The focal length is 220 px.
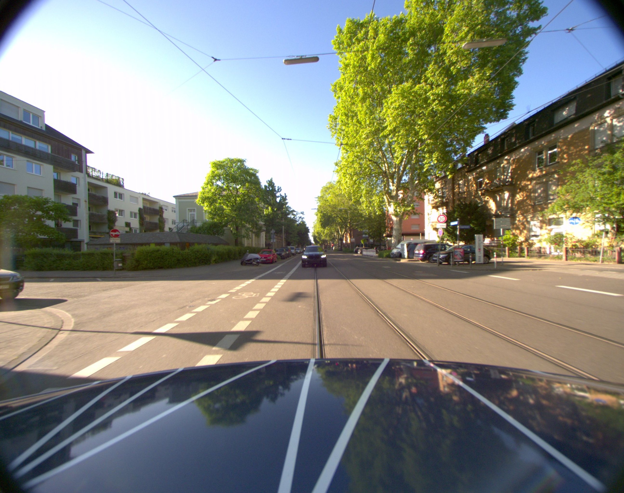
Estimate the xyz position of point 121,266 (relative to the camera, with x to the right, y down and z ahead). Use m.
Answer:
(-12.59, 1.17, 14.41)

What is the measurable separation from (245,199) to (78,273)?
59.9 ft

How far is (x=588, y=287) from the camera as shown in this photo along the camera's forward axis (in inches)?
310

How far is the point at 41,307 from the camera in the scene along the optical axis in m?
6.99

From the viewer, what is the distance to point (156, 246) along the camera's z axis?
17.8 metres

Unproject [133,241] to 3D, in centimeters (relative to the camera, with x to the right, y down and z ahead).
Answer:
(-1497, -63, 1825)

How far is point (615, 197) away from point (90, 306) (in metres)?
27.2

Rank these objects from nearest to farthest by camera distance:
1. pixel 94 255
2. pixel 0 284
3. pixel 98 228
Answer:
pixel 0 284, pixel 94 255, pixel 98 228

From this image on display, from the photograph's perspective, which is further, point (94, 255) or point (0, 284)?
point (94, 255)

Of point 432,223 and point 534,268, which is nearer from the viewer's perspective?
point 534,268

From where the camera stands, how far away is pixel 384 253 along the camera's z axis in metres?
28.7

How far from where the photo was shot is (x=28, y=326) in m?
5.10

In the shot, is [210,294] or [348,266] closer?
[210,294]

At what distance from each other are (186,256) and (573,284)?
2202 cm

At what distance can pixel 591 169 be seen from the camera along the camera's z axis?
1769cm

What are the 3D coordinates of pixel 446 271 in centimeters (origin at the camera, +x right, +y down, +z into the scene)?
(881, 146, 1447)

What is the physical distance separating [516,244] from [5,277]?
3539cm

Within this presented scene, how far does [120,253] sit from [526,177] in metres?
38.4

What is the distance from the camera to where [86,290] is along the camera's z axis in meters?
9.65

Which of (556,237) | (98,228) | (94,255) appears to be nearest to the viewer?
(94,255)

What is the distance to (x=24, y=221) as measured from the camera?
18.5 m

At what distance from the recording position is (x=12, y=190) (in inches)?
875

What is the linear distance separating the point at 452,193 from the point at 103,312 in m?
41.8
